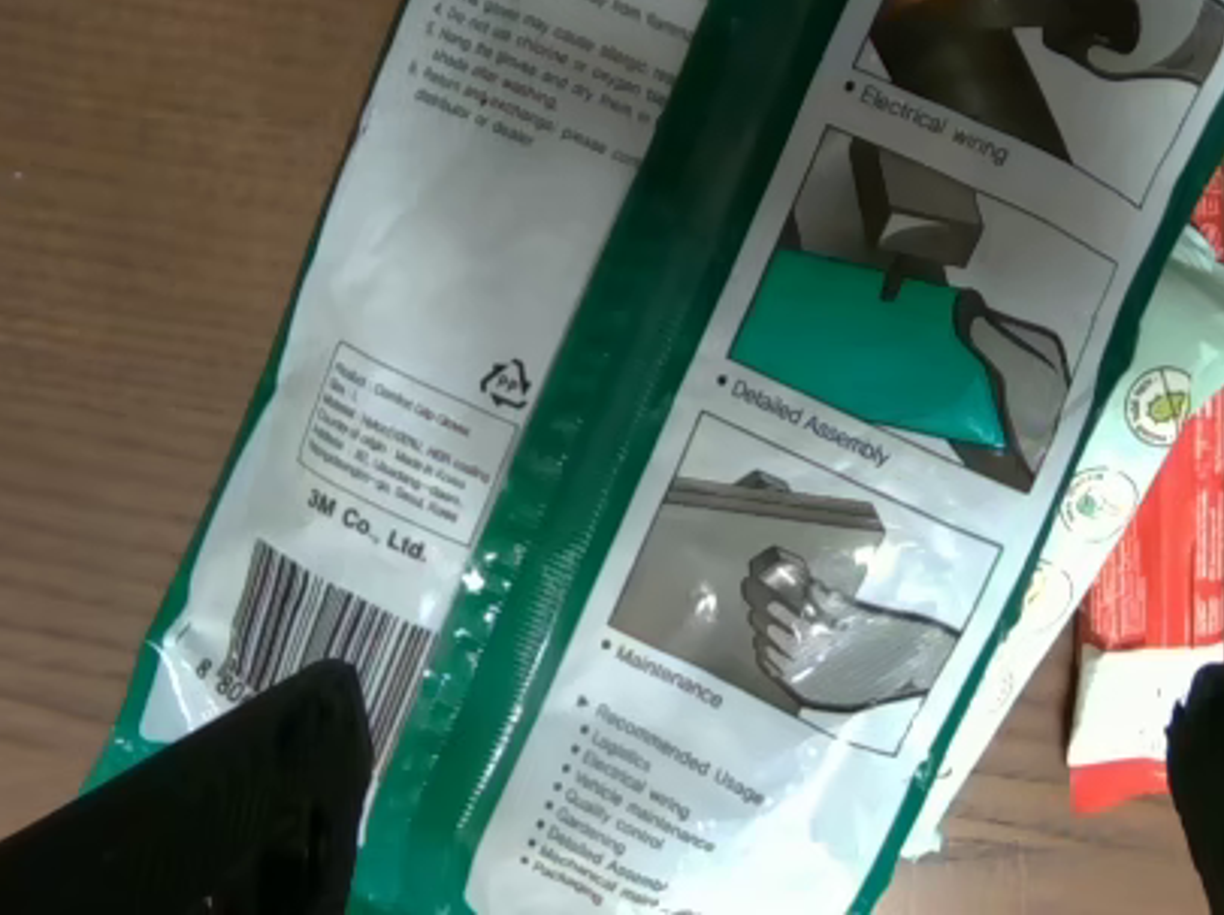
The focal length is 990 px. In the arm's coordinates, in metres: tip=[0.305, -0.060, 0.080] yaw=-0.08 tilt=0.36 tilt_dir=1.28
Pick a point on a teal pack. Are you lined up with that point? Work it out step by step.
Teal pack: pixel (639, 493)
Going straight down, the gripper lands at: (726, 552)
Error right in the image ≈ -0.014 m
Error up in the image ≈ 0.008 m
Image right, in the arm's axes = (cos(yaw), sin(yaw)) = (cos(-0.08), sin(-0.08)) = (0.997, -0.080)
Image up, in the arm's axes = (-sin(yaw), cos(yaw)) = (0.080, 0.997)
Move = error right × image right + error up × image up = -0.014 × (0.997, -0.080) + 0.008 × (0.080, 0.997) = (-0.013, 0.009) m
Target = tip + move = (0.305, -0.060) + (-0.013, 0.009) = (0.292, -0.051) m
Length of the move = √((-0.013)² + 0.009²) = 0.016 m
Lined up (within 0.02 m)? 0.016 < 0.02, so yes
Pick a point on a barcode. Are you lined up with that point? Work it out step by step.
Barcode: pixel (303, 623)
Going straight down, the gripper lands at: (726, 552)
Error right in the image ≈ -0.071 m
Error up in the image ≈ -0.017 m
Image right, in the arm's axes = (cos(yaw), sin(yaw)) = (cos(-0.08), sin(-0.08)) = (0.997, -0.080)
Image up, in the arm's axes = (-sin(yaw), cos(yaw)) = (0.080, 0.997)
Move = error right × image right + error up × image up = -0.071 × (0.997, -0.080) + (-0.017) × (0.080, 0.997) = (-0.072, -0.011) m
Target = tip + move = (0.305, -0.060) + (-0.072, -0.011) = (0.233, -0.071) m
Length of the move = √((-0.072)² + (-0.011)²) = 0.073 m
Lined up (within 0.02 m)? 0.073 ≥ 0.02, so no
